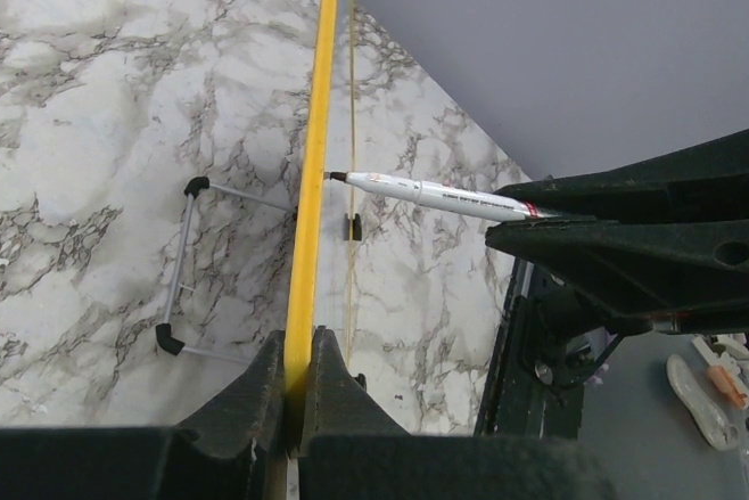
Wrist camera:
| the white marker lateral displacement relative to the gripper | 6.6cm right |
| forward TCP travel left to the white marker | 6.5cm |
